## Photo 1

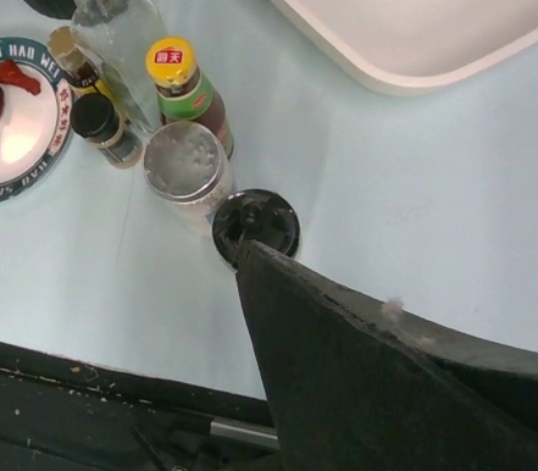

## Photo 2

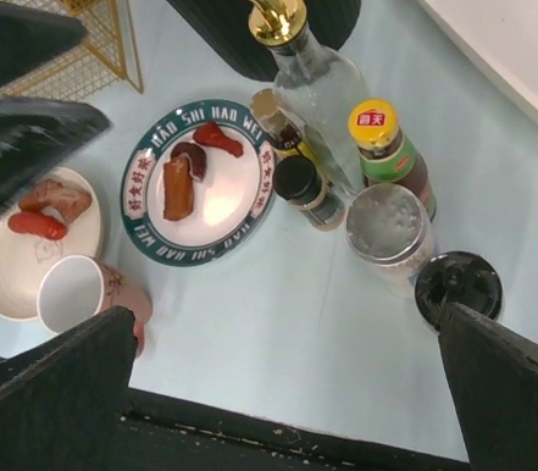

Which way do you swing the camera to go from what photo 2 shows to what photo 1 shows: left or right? right
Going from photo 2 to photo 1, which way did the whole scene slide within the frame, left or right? left
